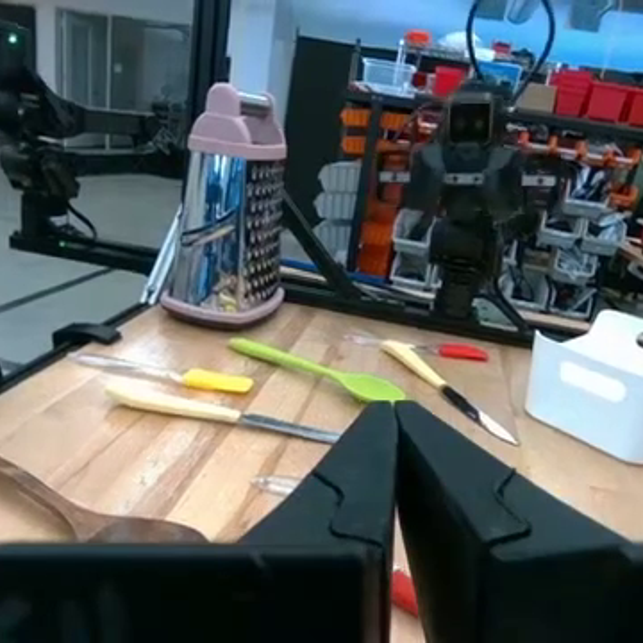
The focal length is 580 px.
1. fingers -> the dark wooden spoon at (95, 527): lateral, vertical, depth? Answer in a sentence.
Getting the fingertips onto the dark wooden spoon at (95, 527) requires moving 14.7 cm to the left, 16.8 cm down and 17.0 cm forward.
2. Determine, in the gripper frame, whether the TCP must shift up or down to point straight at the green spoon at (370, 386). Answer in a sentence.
For pointing at the green spoon at (370, 386), the required vertical shift in the tool frame is down.
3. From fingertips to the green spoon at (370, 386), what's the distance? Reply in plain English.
Distance from the fingertips to the green spoon at (370, 386): 43.6 cm.
